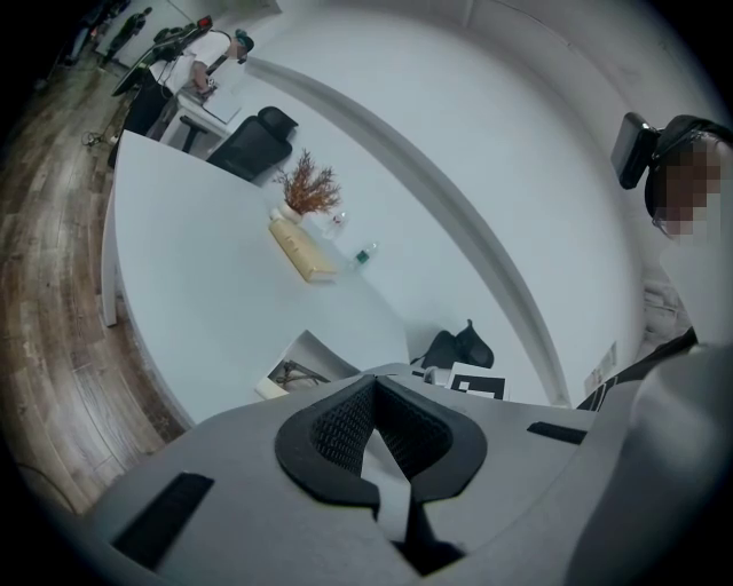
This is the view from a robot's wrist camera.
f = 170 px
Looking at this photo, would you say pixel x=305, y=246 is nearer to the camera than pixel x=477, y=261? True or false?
True.
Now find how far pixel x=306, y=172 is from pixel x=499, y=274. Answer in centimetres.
117.0
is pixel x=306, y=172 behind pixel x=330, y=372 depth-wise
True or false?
True.
